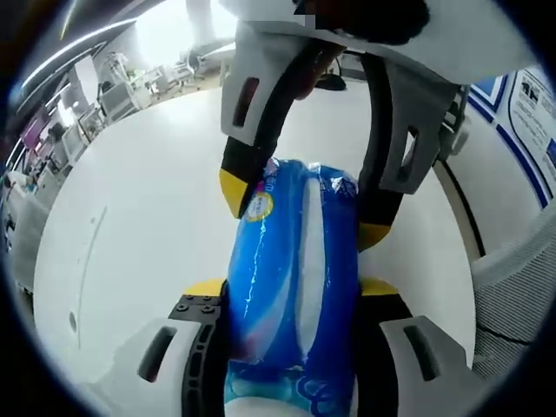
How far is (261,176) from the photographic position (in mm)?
107

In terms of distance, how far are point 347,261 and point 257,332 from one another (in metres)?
0.055

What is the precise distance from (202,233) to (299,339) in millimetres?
155

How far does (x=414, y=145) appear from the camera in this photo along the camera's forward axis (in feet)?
0.206

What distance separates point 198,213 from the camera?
19.7 centimetres

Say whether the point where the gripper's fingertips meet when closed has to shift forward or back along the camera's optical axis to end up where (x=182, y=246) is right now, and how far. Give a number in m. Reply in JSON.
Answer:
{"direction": "forward", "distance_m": 0.049}

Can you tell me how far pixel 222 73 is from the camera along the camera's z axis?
65.27 inches

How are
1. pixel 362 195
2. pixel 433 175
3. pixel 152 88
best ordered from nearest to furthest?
pixel 362 195 < pixel 433 175 < pixel 152 88

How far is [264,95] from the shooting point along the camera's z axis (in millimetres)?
69

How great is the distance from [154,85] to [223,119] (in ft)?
13.754

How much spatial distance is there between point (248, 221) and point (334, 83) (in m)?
0.447

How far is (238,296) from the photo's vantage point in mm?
76

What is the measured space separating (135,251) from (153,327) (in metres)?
0.186

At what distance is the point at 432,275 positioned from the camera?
136 mm

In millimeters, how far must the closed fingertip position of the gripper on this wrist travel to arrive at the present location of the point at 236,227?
81

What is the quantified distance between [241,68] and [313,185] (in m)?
0.077

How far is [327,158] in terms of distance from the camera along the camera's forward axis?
0.777ft

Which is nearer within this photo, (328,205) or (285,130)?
(328,205)

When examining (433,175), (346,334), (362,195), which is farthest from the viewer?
(433,175)

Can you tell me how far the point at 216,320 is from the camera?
0.061 m

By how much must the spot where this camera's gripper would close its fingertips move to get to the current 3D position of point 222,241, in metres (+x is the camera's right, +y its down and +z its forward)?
(-0.061, -0.011, 0.052)

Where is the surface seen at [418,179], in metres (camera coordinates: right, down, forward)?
(0.063, -0.011, 0.070)

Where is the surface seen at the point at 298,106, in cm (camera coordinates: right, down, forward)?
(2.5, -18.9, 33.1)

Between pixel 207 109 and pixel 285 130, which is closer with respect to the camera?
pixel 285 130

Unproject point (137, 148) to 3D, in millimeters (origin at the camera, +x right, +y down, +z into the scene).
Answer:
(-339, -122, 306)

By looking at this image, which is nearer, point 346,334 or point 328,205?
point 346,334

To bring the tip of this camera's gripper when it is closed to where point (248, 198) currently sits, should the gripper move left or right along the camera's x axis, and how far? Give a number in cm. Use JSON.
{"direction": "left", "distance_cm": 2.0}
